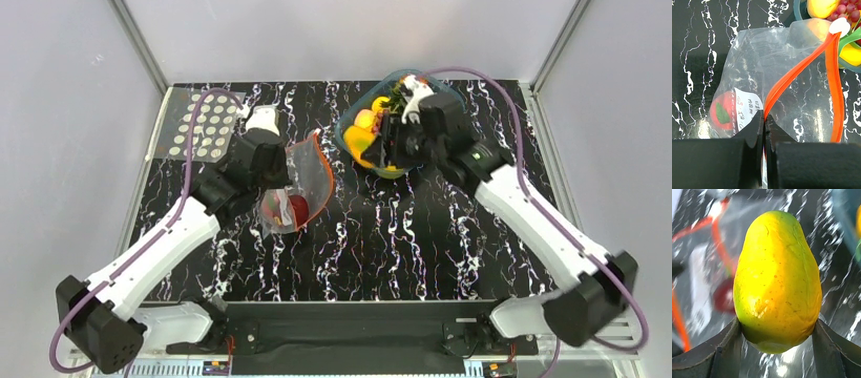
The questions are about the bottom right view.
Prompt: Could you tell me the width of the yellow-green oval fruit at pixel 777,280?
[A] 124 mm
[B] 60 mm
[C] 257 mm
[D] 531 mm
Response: [B]

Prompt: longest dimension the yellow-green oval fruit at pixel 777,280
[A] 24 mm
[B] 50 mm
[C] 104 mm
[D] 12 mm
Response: [C]

